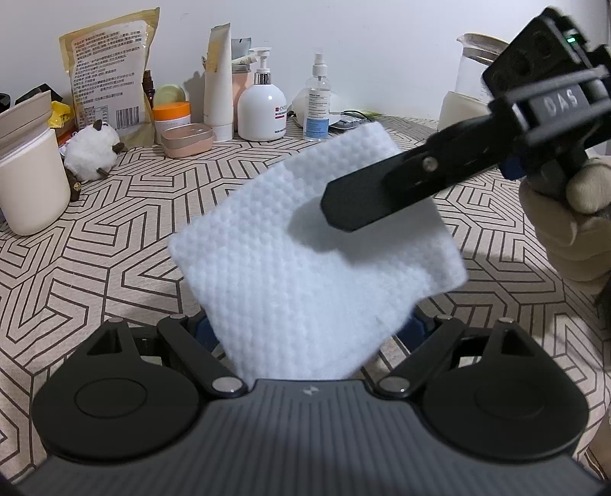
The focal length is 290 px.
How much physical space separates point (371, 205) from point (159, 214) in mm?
218

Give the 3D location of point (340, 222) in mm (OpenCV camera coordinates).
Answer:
(11, -6, 99)

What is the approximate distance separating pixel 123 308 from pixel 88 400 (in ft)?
0.431

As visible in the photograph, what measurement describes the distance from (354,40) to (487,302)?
574 millimetres

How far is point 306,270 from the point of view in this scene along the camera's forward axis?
10.7 centimetres

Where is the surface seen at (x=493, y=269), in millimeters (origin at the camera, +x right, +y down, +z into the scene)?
(160, 26, 209)

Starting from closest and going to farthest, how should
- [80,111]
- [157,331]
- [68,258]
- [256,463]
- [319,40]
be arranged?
1. [256,463]
2. [157,331]
3. [68,258]
4. [80,111]
5. [319,40]

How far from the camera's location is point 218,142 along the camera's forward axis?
1.304 feet

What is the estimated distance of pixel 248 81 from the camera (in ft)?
1.250

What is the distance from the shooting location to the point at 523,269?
20.9cm

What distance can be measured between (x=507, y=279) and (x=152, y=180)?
384mm

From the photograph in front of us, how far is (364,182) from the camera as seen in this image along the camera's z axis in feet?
0.316

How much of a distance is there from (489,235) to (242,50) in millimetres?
434

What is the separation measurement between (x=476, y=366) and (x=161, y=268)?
0.655 feet

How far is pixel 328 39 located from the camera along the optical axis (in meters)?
0.486

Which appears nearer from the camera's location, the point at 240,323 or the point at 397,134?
the point at 240,323

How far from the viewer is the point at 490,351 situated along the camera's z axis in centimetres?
6.5

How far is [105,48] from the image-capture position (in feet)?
0.858

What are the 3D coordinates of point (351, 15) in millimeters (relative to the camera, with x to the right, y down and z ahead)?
(91, -476, 461)

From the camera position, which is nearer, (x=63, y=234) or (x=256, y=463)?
(x=256, y=463)

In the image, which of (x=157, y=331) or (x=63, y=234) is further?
(x=63, y=234)

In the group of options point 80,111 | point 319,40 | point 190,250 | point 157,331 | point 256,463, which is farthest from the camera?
point 319,40

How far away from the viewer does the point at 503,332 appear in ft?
0.238
